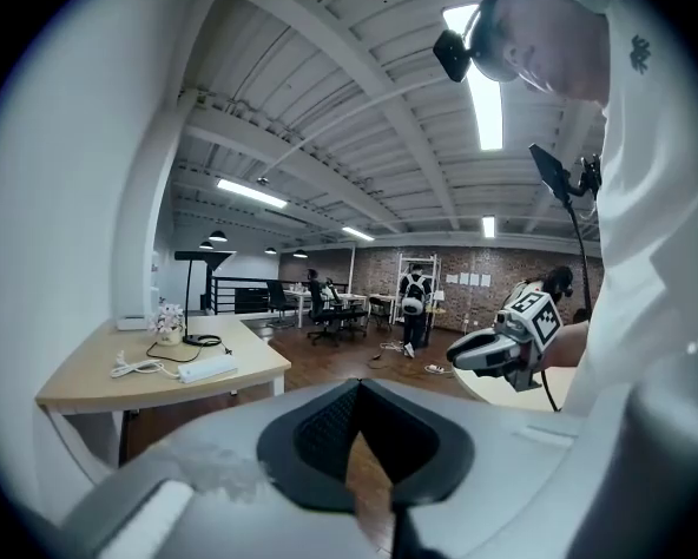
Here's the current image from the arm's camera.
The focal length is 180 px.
Question: If I'm looking through this camera, how far away is the point at (455, 179)?
Answer: 2.38 m

Question: Say which is more distant from the camera: the point at (374, 142) or the point at (433, 199).
Answer: the point at (433, 199)

Question: Depth of the point at (195, 205) from the viewer?
Answer: 3.78 m

Question: Length of the straight line joining the point at (433, 199) and the point at (455, 179)?
Answer: 0.75 m

Question: What distance separates the point at (234, 177) from the camera?
Answer: 2.84 m

Question: If you measured straight from the point at (362, 166) to the point at (318, 210) with a ruler, what would you get?
Answer: 2.04 m

Question: Estimate how far from the lens the point at (318, 210) is.
Answer: 4.37 m

